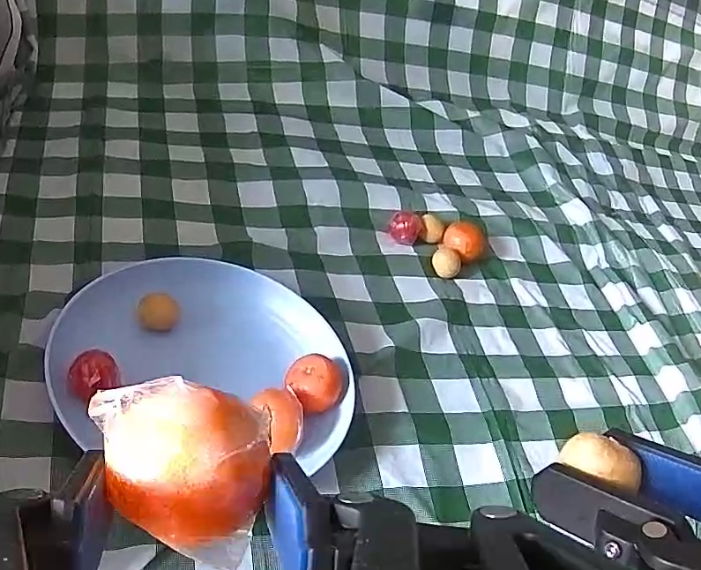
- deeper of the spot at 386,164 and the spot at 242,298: the spot at 386,164
